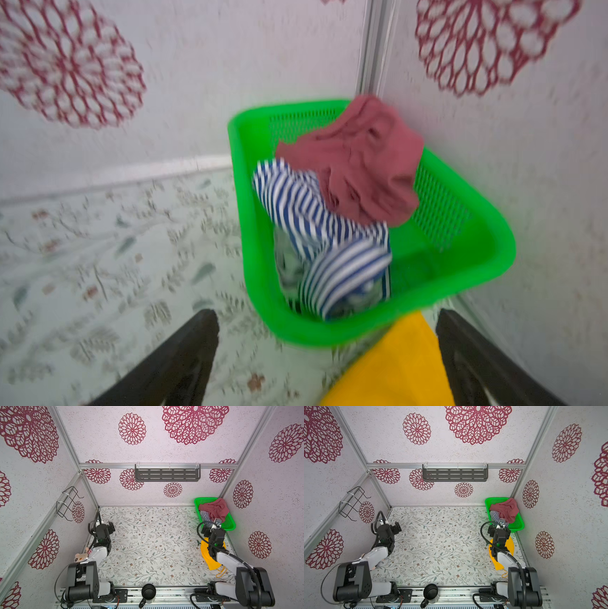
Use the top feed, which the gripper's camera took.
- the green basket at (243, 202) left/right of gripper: left
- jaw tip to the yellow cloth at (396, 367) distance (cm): 17.5
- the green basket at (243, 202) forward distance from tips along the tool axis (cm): 15.2
